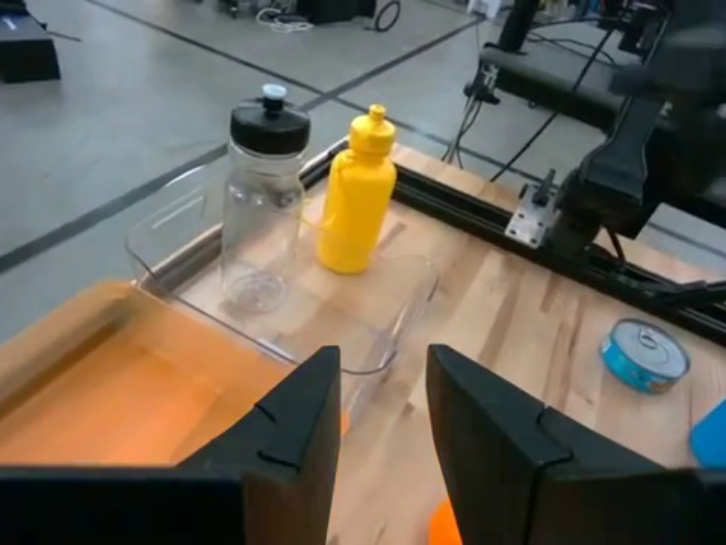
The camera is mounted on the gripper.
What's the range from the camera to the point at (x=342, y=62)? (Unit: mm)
About 3729 mm.
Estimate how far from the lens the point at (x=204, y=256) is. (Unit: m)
0.548 m or so.
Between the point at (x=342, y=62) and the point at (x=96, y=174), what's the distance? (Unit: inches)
Straight line: 88.5 in.
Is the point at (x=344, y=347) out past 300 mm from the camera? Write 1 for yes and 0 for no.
1
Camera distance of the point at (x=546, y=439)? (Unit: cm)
Roughly 6.5 cm from the viewpoint.
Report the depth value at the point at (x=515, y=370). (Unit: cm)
It's roughly 53.6 cm from the lens.
